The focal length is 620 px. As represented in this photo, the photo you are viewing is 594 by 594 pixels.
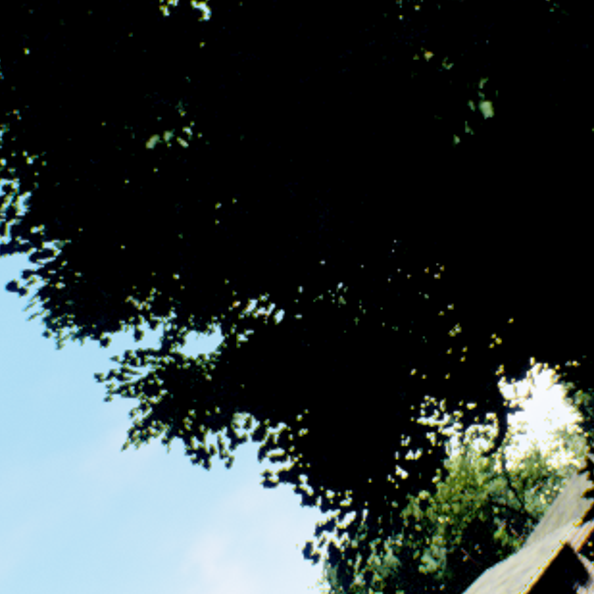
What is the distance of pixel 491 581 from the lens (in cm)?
3175

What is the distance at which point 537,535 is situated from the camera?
45319mm

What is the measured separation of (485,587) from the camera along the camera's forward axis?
31360mm

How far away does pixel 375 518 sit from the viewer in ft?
59.6

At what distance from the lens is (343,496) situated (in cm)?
1946

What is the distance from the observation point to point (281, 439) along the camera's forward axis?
15.1 metres

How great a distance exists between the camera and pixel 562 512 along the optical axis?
4247cm

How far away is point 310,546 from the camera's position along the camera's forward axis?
68.2ft
